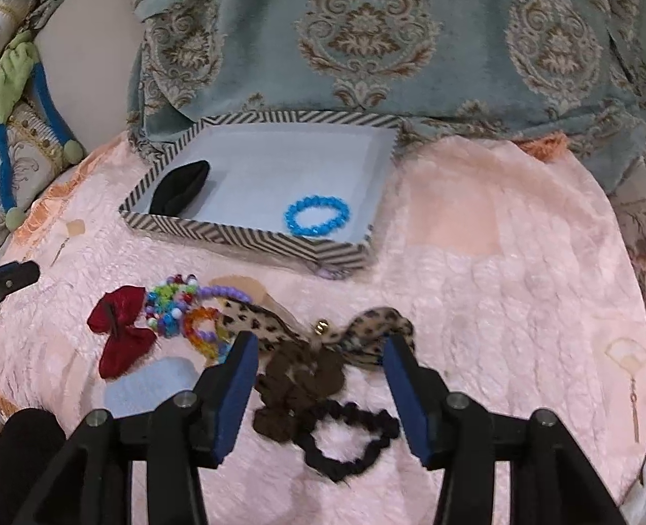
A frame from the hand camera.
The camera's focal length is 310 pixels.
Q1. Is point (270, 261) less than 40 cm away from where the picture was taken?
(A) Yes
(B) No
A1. A

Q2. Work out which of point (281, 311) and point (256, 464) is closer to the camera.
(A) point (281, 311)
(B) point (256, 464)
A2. B

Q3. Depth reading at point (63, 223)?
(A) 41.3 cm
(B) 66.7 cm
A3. A

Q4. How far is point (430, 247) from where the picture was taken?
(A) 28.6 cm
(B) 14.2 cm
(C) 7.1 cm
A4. A

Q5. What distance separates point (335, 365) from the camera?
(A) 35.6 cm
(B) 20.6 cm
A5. B

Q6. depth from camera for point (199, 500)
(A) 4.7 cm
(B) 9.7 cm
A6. A

